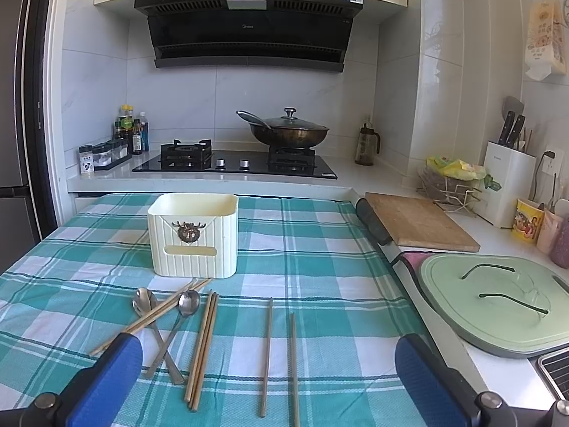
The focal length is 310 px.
<question>Would you say the cream utensil box seen at x=190, y=228 is wider than 10 inches?</question>
<answer>no</answer>
<question>depth from camera for the wooden cutting board seen at x=415, y=221
Report lengths in inches.</question>
<answer>roughly 26.1 inches</answer>
<question>What's the depth of the wok in this frame (inches)?</question>
<answer>roughly 41.5 inches</answer>
<question>From the camera's point of view, is the green board seen at x=509, y=311 or the cream utensil box seen at x=190, y=228 farther away?</question>
<answer>the cream utensil box</answer>
